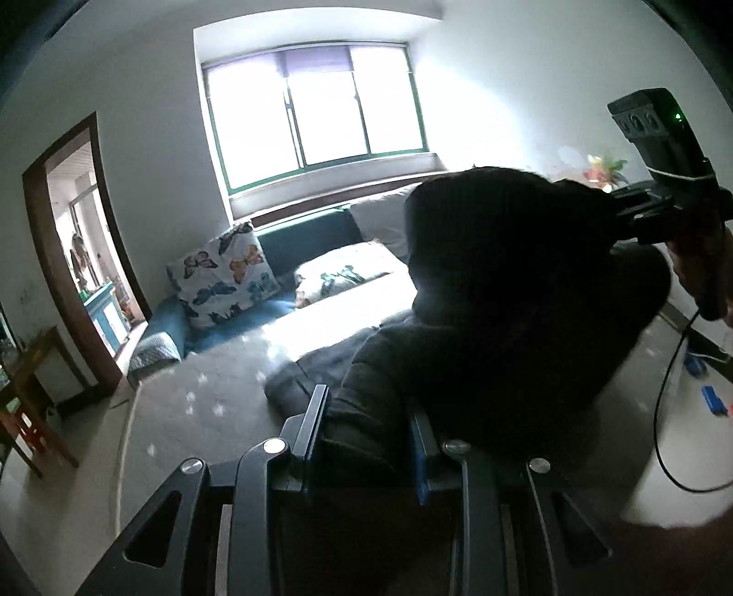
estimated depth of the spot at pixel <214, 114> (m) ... 1.94
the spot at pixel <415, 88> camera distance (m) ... 2.45
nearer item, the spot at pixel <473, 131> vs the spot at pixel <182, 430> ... spot at pixel <182, 430>
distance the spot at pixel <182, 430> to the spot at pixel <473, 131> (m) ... 2.92
